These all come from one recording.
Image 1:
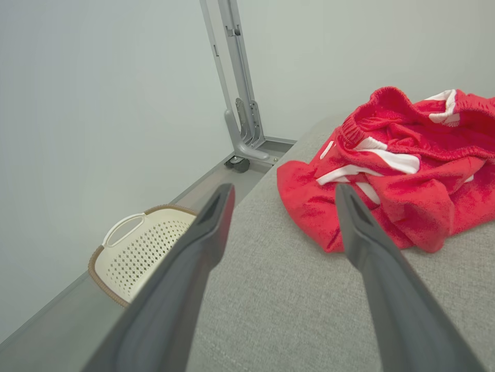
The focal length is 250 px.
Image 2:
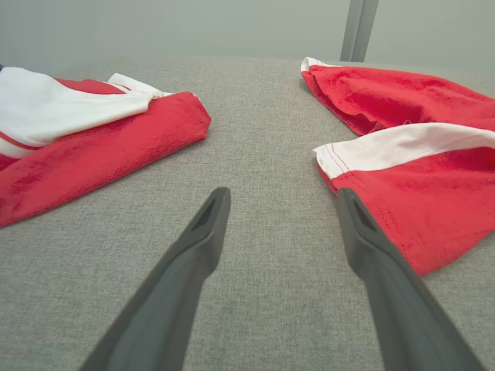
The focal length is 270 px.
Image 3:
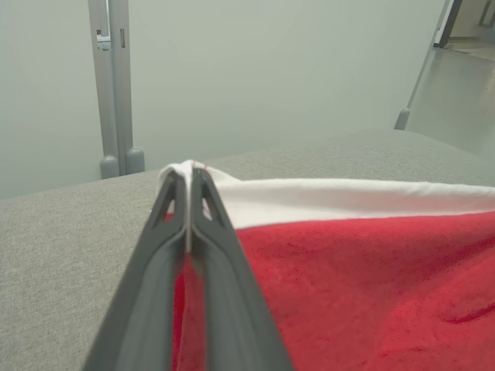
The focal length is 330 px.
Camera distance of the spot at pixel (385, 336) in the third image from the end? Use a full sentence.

The spot at pixel (385, 336) in the third image from the end is at a depth of 0.060 metres.

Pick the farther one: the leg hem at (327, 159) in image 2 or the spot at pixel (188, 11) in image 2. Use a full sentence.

Comparing how far the leg hem at (327, 159) in image 2 and the spot at pixel (188, 11) in image 2 are from the camera, the farther is the spot at pixel (188, 11) in image 2.

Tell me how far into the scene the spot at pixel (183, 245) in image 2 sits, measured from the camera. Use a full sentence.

From the lens, the spot at pixel (183, 245) in image 2 is about 0.078 metres away.

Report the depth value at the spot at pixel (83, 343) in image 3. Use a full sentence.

The camera's distance to the spot at pixel (83, 343) in image 3 comes out to 0.204 metres.

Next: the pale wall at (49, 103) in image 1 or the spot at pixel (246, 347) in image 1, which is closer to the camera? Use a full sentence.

In the depth comparison of the pale wall at (49, 103) in image 1 and the spot at pixel (246, 347) in image 1, the closer one is the spot at pixel (246, 347) in image 1.

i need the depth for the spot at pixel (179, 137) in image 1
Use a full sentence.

The distance from the camera to the spot at pixel (179, 137) in image 1 is 0.788 metres.

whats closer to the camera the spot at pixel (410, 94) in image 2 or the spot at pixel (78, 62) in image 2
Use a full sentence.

Comparing how far the spot at pixel (410, 94) in image 2 and the spot at pixel (78, 62) in image 2 are from the camera, the nearer is the spot at pixel (410, 94) in image 2.

